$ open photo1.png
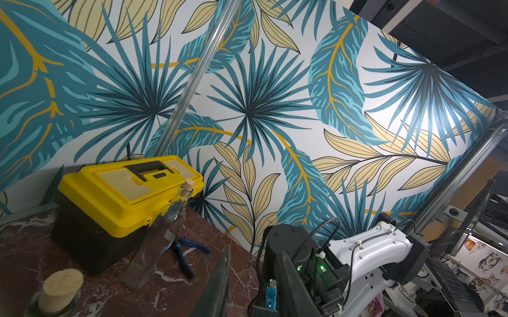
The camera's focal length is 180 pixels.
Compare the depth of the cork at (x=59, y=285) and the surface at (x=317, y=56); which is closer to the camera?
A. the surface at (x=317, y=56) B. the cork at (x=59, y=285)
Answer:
B
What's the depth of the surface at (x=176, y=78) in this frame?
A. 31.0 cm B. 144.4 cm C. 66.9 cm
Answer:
C
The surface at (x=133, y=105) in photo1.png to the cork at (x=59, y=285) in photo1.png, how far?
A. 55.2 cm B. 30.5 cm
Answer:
A
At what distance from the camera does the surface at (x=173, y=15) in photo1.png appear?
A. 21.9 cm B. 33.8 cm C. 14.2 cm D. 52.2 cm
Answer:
D
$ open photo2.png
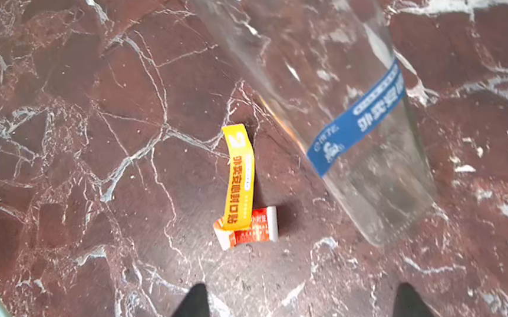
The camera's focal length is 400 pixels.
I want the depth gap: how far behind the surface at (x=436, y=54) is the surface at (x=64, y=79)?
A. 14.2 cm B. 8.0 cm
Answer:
A
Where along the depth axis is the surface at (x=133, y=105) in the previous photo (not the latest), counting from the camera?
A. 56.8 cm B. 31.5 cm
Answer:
A
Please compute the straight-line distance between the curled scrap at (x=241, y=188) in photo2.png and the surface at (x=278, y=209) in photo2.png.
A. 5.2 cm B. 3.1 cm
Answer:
B
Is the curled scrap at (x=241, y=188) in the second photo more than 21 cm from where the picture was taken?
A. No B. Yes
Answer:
B
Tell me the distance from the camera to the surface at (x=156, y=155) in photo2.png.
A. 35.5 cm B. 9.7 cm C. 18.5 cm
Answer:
A
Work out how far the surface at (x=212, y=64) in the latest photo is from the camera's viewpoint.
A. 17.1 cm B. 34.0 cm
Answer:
B
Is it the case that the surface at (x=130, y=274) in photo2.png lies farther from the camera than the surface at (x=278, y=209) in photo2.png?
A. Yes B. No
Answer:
A
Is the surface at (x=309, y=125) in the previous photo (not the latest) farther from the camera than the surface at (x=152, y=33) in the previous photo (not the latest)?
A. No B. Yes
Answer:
B
